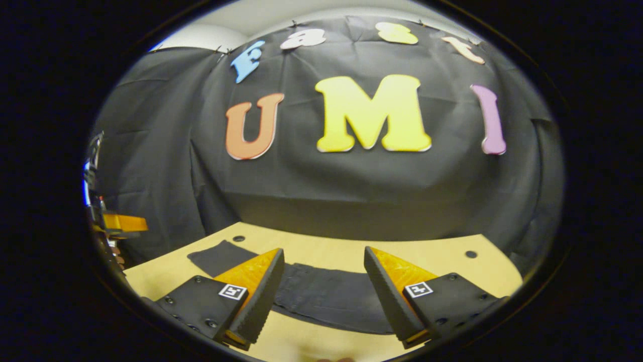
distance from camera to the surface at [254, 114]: 52.5cm
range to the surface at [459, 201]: 39.9cm
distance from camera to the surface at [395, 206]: 46.1cm
